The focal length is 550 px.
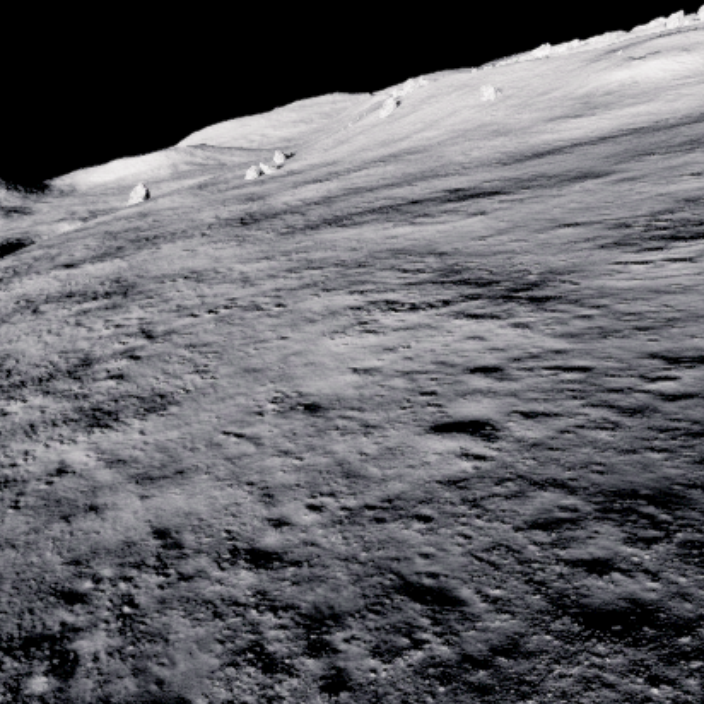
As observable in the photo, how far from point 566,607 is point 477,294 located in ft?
50.2

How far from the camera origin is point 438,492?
10.6 metres

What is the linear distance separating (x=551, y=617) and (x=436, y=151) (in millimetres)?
74049

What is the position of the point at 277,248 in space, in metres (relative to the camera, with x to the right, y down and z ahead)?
(-5.47, -7.37, 39.81)

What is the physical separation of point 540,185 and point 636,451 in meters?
33.3

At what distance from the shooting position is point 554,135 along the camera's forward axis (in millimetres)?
63880

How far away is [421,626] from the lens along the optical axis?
299 inches

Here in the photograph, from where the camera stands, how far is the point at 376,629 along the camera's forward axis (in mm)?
7724

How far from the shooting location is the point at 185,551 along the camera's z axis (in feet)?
34.8

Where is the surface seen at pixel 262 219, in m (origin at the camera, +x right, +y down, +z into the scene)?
(-9.39, -13.52, 56.94)

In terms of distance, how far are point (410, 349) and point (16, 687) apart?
43.6 ft

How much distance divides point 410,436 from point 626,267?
501 inches

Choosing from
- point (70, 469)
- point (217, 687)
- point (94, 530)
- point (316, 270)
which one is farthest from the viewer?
point (316, 270)

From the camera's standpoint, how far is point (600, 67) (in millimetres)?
84048

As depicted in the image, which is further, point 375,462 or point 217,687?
point 375,462

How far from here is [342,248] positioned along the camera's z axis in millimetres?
34837

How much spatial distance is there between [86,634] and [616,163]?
44.1 meters

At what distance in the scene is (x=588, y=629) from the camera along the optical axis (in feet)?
22.7

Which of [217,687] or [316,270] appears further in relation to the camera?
[316,270]

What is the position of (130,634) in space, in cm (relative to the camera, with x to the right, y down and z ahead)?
(-373, 476, 873)

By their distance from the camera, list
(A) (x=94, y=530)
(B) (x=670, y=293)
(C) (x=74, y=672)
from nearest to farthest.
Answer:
(C) (x=74, y=672), (A) (x=94, y=530), (B) (x=670, y=293)

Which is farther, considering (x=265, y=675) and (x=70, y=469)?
(x=70, y=469)

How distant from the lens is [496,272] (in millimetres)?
23551
